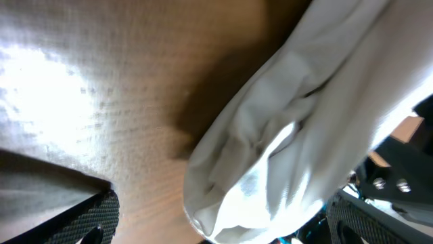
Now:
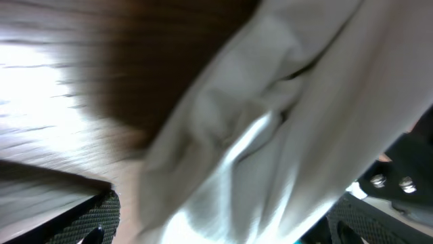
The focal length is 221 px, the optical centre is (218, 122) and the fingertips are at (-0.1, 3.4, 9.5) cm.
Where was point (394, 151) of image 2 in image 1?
[393, 157]
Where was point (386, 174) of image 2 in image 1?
[386, 178]
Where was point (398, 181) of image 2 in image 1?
[396, 182]
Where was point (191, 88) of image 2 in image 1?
[231, 104]
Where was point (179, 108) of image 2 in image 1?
[221, 118]
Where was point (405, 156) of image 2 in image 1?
[401, 161]
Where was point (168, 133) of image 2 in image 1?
[211, 137]
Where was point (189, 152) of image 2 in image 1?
[224, 154]
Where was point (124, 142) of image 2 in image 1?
[174, 144]
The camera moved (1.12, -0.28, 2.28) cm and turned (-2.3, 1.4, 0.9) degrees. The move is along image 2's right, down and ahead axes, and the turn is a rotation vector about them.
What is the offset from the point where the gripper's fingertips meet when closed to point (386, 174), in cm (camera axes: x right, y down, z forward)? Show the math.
Match in image 1: (386, 178)
Lens distortion: small
With the camera's turn undone = (386, 178) rotated by (2.3, -1.4, -0.9) degrees = (377, 165)
Parallax in x = 377 - 386 = -9 px, too small to triangulate
Depth: about 13.2 cm
Right of the camera: about 10.2 cm
Down from the camera: about 3.2 cm
Offset = (right, down, depth) - fingertips = (10.2, 3.2, 13.2) - (-0.1, 3.4, 9.5) = (10.3, -0.2, 3.7) cm
Would closing now pinch that exact spot? no
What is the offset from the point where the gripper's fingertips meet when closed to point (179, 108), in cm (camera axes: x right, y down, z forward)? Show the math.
Match in image 1: (221, 118)
Lens distortion: small
With the camera's turn undone = (221, 118) rotated by (2.3, -1.4, -0.9) degrees = (215, 109)
Parallax in x = 215 - 179 = 36 px
Pixels from centre = 215 - 218 = -3 px
Depth = (focal length * move right - pixels from centre * move ahead) / parallax = (221 * 1.12 - (-3) * 2.28) / 36 = (247.52 - (-6.84)) / 36 = 254.36 / 36 = 7.1 cm
Right of the camera = (x - centre x) * depth / focal length = (179 - 218) * 7.1 / 221 = -1.3 cm
Down from the camera = (y - centre y) * depth / focal length = (108 - 122) * 7.1 / 221 = -0.4 cm
Offset = (right, down, depth) - fingertips = (-1.3, -0.4, 7.1) - (-0.1, 3.4, 9.5) = (-1.2, -3.8, -2.4) cm
Would closing now pinch that exact spot? no
